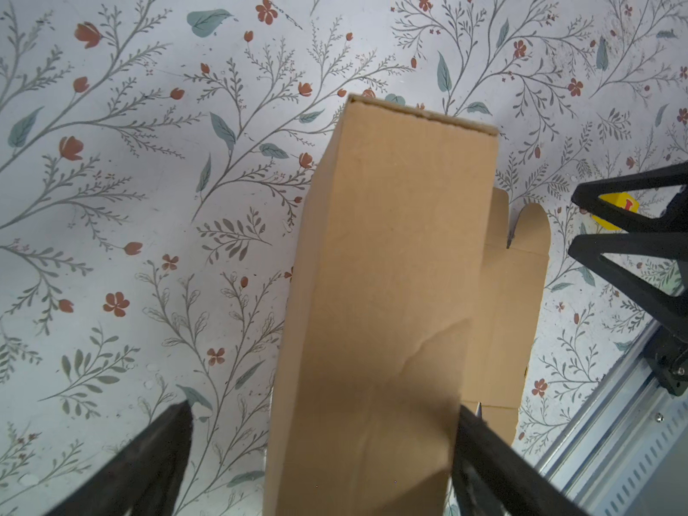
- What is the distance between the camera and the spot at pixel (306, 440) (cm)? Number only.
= 7.9
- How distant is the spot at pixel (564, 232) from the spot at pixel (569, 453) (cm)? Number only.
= 22.0
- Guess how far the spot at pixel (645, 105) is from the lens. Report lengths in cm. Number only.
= 34.4
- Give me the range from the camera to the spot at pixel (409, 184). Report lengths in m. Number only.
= 0.080
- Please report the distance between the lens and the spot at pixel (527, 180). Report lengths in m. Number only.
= 0.294
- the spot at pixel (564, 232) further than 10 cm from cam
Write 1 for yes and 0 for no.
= 1
